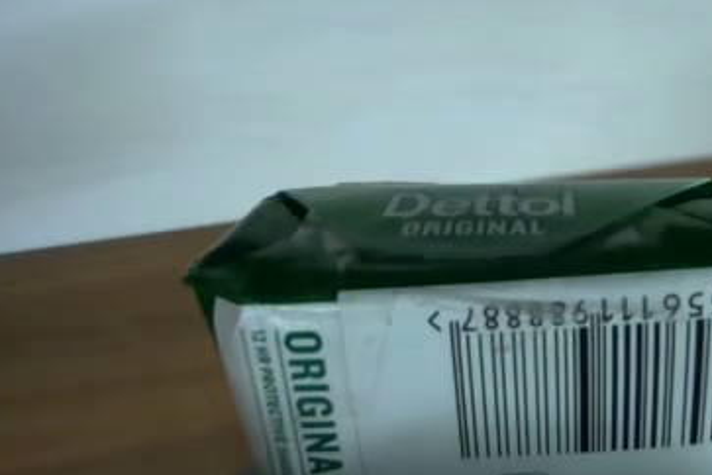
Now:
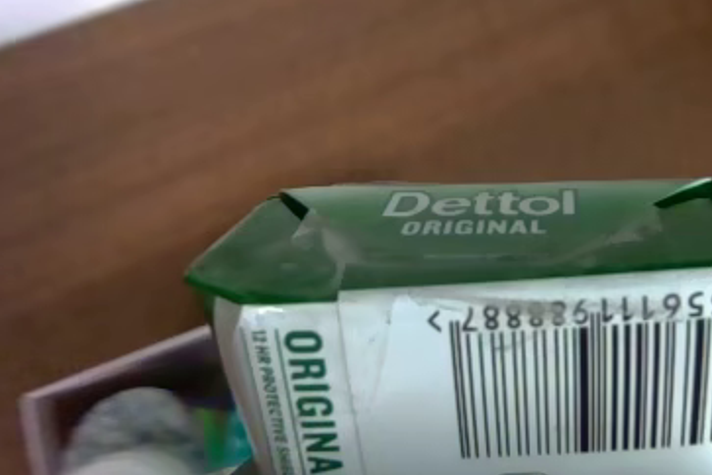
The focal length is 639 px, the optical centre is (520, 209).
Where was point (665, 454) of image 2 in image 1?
moved
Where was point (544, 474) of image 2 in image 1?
moved
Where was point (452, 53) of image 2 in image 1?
hidden
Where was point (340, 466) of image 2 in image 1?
on the gripper
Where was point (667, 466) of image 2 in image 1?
moved
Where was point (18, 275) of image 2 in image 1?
hidden
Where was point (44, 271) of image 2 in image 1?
hidden
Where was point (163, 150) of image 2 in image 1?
hidden
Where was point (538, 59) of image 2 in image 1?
out of view
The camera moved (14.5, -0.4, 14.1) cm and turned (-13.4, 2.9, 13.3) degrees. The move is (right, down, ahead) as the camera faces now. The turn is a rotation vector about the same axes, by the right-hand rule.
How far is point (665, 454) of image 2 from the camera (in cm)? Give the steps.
Same point in image 1: it moved, so can't triangulate
Depth: about 6.5 cm
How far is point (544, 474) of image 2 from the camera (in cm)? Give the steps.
Same point in image 1: it moved, so can't triangulate
Depth: about 6.5 cm
